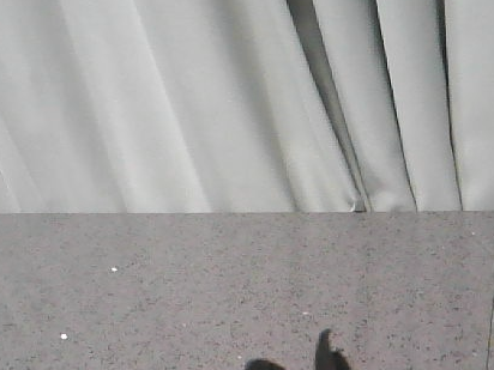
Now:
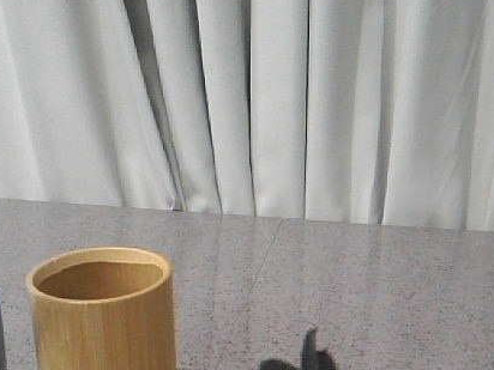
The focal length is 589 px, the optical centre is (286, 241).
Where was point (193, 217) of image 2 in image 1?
[381, 219]
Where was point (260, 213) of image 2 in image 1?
[470, 207]
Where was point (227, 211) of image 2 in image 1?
[423, 207]
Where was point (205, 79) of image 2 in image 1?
[385, 42]
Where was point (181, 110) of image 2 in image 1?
[356, 89]
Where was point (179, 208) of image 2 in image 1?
[362, 209]
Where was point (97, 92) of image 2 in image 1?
[251, 80]
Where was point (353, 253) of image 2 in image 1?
out of view
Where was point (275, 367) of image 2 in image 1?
on the gripper
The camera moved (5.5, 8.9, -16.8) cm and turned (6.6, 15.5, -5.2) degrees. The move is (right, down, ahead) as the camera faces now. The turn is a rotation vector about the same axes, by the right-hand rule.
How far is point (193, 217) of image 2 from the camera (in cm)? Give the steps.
Match in image 1: (381, 219)
Lens distortion: small
Corrected for the turn = (381, 219) rotated by (-6.6, -15.5, 5.2) degrees = (219, 289)
Shift in y = 289 - 217 = 72 px
Pixels from centre = 289 - 241 = 48 px
Depth = (focal length * move down - pixels from centre * move ahead) / shift = (589 * 8.9 - 48 * (-16.8)) / 72 = (5242.1 - (-806.4)) / 72 = 6048.5 / 72 = 84.0 cm
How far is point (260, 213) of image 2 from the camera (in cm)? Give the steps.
Match in image 1: (470, 207)
Lens distortion: small
Corrected for the turn = (470, 207) rotated by (-6.6, -15.5, 5.2) degrees = (304, 284)
Shift in y = 284 - 213 = 71 px
Pixels from centre = 284 - 241 = 43 px
Depth = (focal length * move down - pixels from centre * move ahead) / shift = (589 * 8.9 - 43 * (-16.8)) / 71 = (5242.1 - (-722.4)) / 71 = 5964.5 / 71 = 84.0 cm
